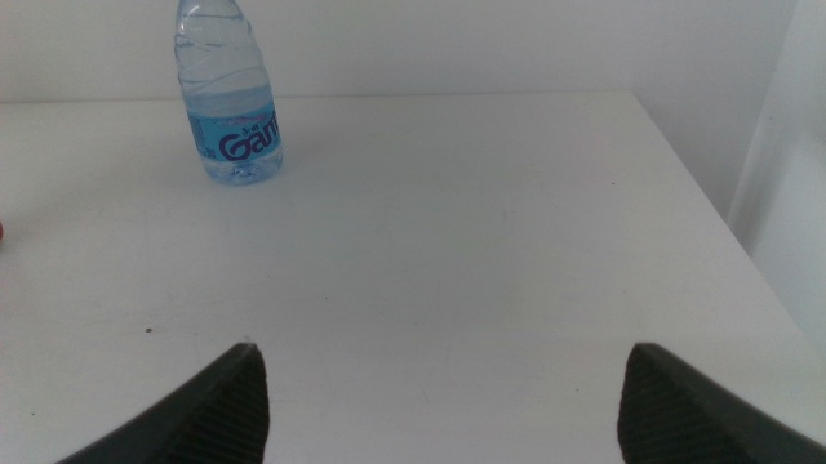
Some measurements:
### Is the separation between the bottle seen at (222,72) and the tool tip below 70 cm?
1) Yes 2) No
1) Yes

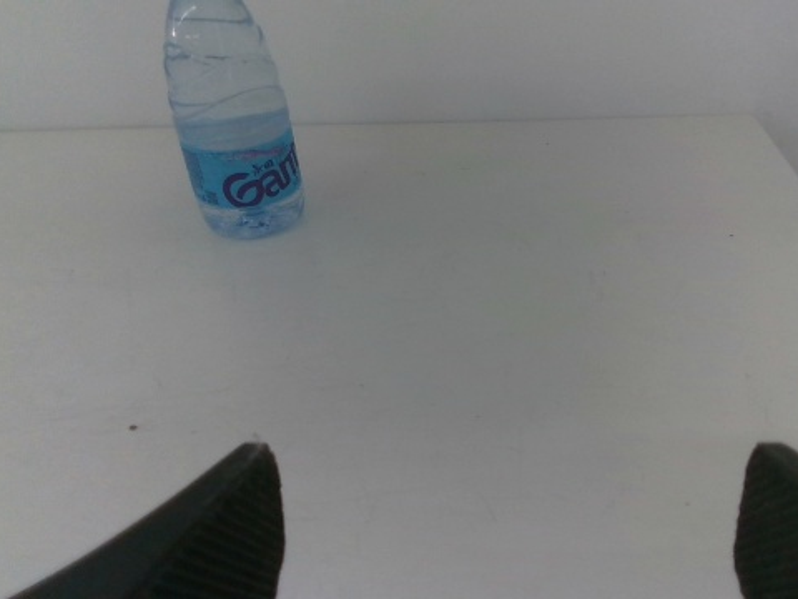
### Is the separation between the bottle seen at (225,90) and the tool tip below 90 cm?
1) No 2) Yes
2) Yes

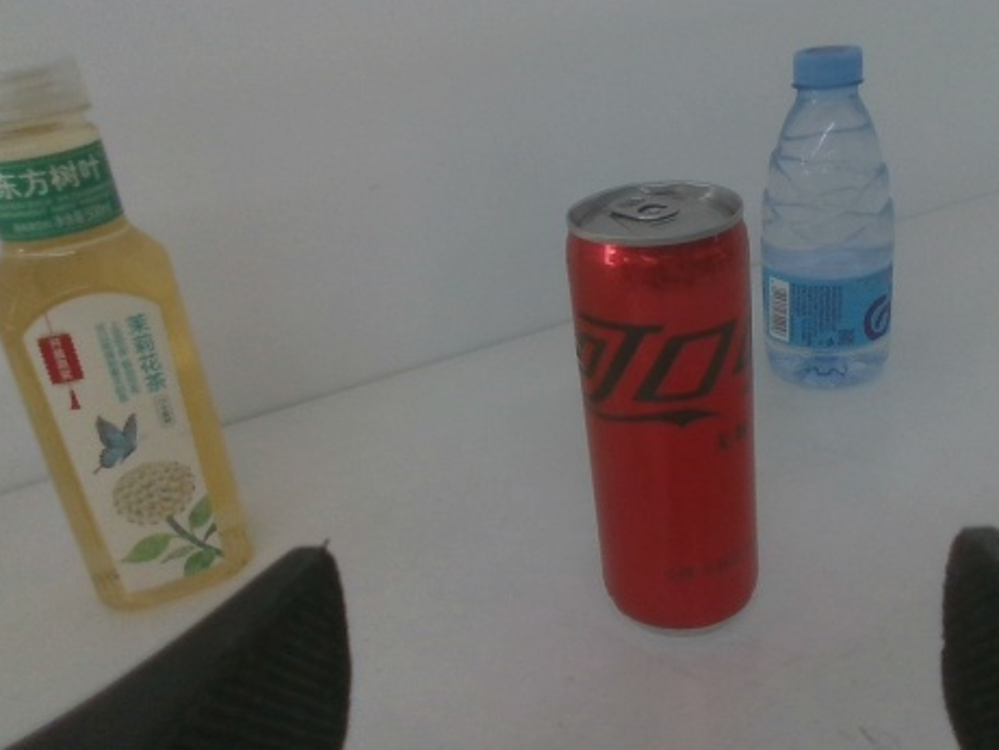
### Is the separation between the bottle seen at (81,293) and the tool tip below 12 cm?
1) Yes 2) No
2) No

